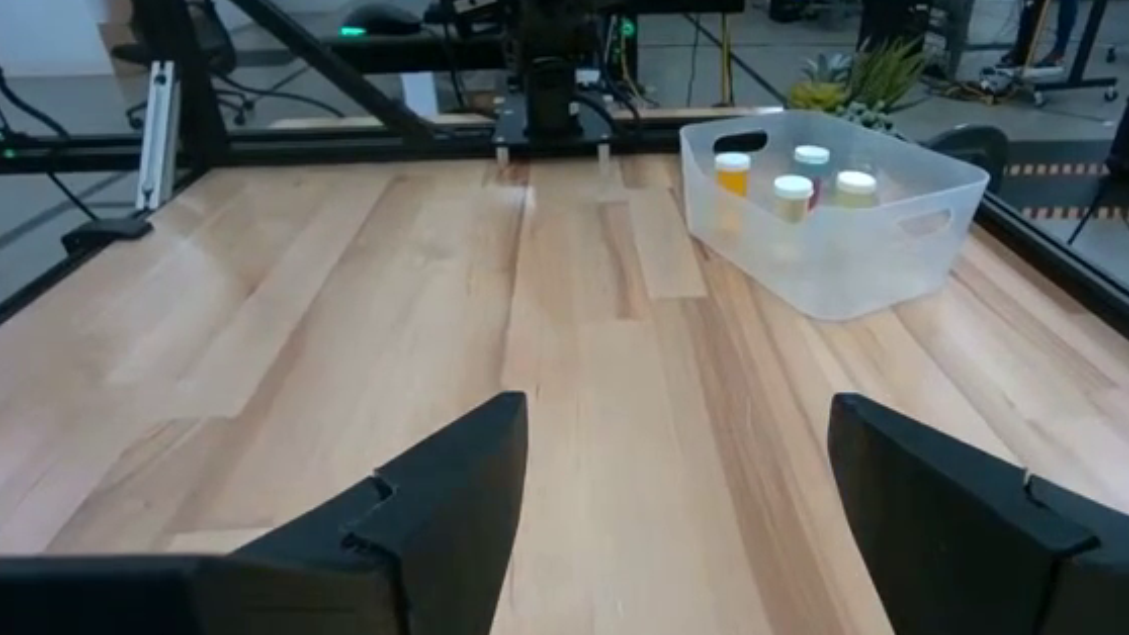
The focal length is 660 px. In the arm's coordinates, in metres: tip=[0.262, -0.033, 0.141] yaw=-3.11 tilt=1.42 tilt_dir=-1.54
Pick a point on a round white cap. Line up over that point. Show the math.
Round white cap: at (816, 156)
Spot straight below the gripper: below the picture
Error right in the picture: about 0.137 m
Error up in the picture: about 0.414 m
Picture right, in the arm's axes = (cos(yaw), sin(yaw)) = (cos(-3.11), sin(-3.11)) = (-1.000, -0.032)
Picture up, in the arm's axes = (-sin(yaw), cos(yaw)) = (0.032, -1.000)
Move = error right * picture right + error up * picture up = 0.137 * (-1.000, -0.032) + 0.414 * (0.032, -1.000) = (-0.124, -0.418) m
New position = tip + move = (0.262, -0.033) + (-0.124, -0.418) = (0.138, -0.451) m
Distance to move = sqrt((-0.124)^2 + (-0.418)^2) = 0.436 m
Lined up before the move (within 0.02 m)? 0.436 >= 0.02, so no
